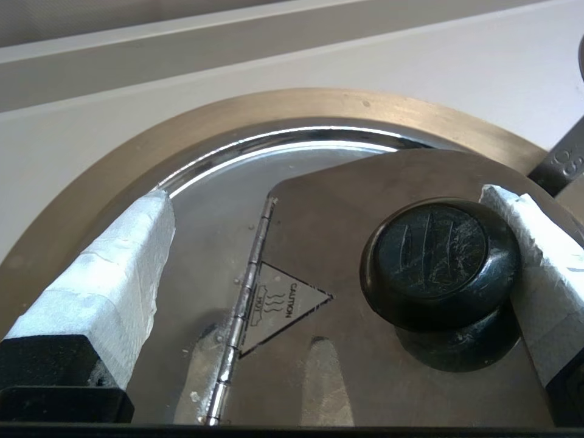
How far is the point at column 113, row 176 from where the picture was taken? (Unit: m)
Answer:
0.192 metres
The point at column 28, row 374 and the point at column 541, row 300: which one is nearer to the camera?
Answer:
the point at column 28, row 374
Estimate the real-world distance between the point at column 113, row 176 and the point at column 541, row 300. (Unit: m)
Answer:
0.182 metres
Measure how far the point at column 72, row 287 and the point at column 37, row 263 are from each other. (Unit: m)
Answer:
0.091 metres
Is the point at column 37, row 263 less than 0.09 metres out from the lens?
Answer:
no
Does the point at column 72, row 287 sit beyond the 0.2 metres mark from the camera?
Answer:
no
What is the distance between the point at column 28, row 374 and the point at column 542, row 253, measured point to point? (Unit: m)
Answer:
0.113 metres
